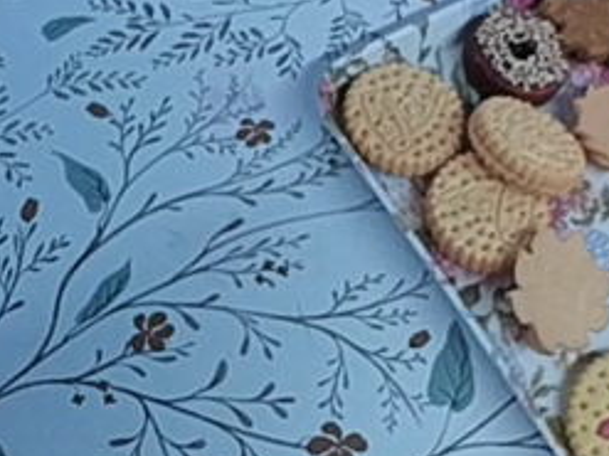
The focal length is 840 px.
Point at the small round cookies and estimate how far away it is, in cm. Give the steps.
Location: (484, 220)
Opposite edges: (428, 187), (523, 245)
Apparent size = √((523 − 428)² + (245 − 187)²) = 111 px
Actual size ≈ 4.1 cm
Depth = focal length × actual size ÷ apparent size = 840 × 4.1 ÷ 111 = 31.0 cm
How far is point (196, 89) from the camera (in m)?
0.34
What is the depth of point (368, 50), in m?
0.32
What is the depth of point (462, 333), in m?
0.29
